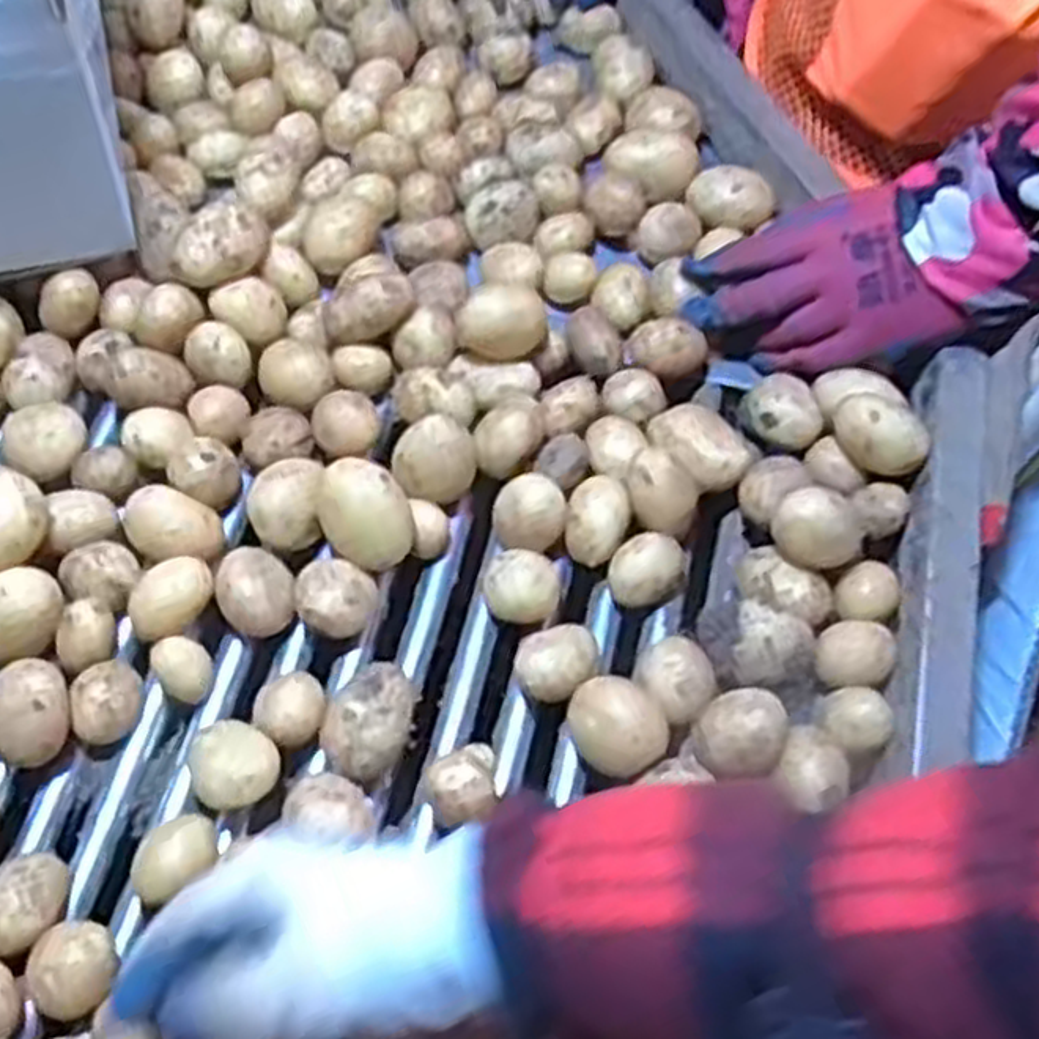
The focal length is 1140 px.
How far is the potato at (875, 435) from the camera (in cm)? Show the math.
Opposite edges: (833, 435), (929, 435)
True size ≈ 5.1 cm
Size in pixels = 929 − 833 = 96 px
Distance = focal length × true size ÷ size in pixels = 1140 × 5.1 ÷ 96 = 60.6 cm
